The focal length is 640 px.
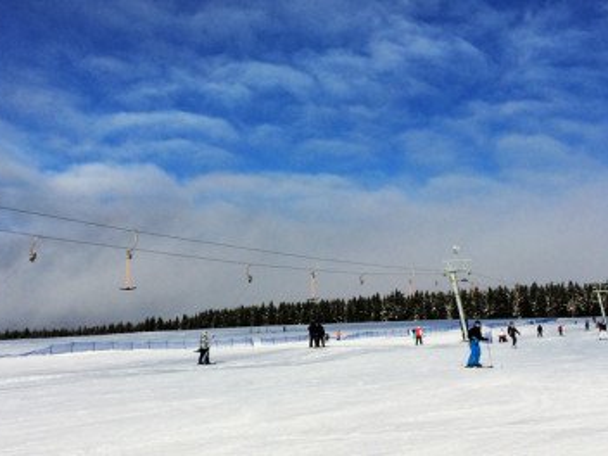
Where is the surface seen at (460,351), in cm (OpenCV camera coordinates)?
(902, 715, 3633)

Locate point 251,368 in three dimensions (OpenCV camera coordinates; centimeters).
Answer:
(-224, 611, 2795)

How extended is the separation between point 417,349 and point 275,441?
109 feet

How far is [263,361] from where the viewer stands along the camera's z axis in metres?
34.0

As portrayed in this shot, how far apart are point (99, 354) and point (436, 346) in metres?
25.3

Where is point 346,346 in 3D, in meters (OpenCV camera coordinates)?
(3.52, 9.76, 52.47)

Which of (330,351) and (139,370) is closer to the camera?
(139,370)

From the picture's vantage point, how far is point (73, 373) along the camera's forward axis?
30.1 metres

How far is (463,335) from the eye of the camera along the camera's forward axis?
5742 centimetres

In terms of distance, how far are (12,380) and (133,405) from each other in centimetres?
1379

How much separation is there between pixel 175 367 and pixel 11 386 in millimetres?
10237

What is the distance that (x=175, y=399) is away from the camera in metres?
15.5

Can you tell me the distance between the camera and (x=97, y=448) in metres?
9.33

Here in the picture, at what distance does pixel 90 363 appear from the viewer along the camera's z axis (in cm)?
4078

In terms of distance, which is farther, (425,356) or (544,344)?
(544,344)

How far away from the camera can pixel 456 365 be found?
23.9 m

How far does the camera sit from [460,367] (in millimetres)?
22745

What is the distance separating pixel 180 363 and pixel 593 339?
35.0 meters

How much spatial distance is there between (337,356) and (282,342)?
101ft

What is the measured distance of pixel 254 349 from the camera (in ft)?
173

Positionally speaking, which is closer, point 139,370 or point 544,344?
point 139,370
